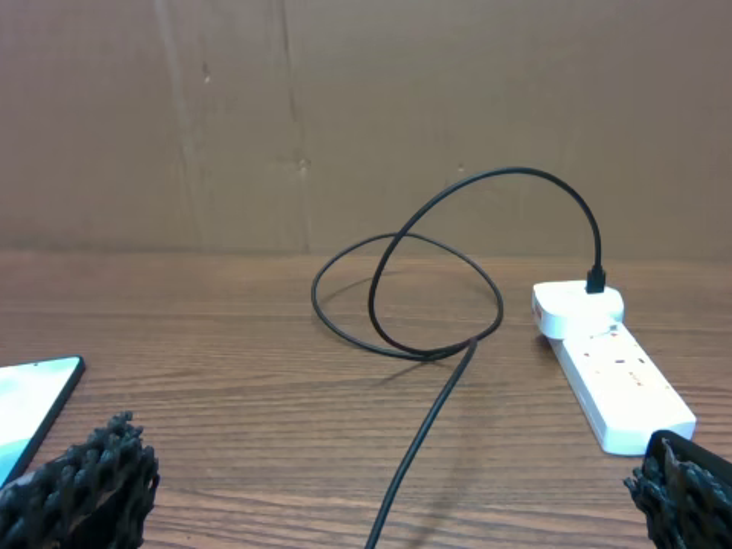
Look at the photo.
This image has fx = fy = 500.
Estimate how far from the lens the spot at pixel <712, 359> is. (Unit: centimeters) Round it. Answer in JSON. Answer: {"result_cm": 40}
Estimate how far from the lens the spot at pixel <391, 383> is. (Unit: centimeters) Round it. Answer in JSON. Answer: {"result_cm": 40}
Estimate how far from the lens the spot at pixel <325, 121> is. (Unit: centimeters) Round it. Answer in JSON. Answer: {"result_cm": 58}
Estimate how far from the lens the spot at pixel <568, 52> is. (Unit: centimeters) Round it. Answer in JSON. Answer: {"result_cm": 51}
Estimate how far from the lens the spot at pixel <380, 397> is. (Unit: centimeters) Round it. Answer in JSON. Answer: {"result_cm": 39}
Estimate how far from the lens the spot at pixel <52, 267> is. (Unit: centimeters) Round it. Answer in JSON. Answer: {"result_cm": 66}
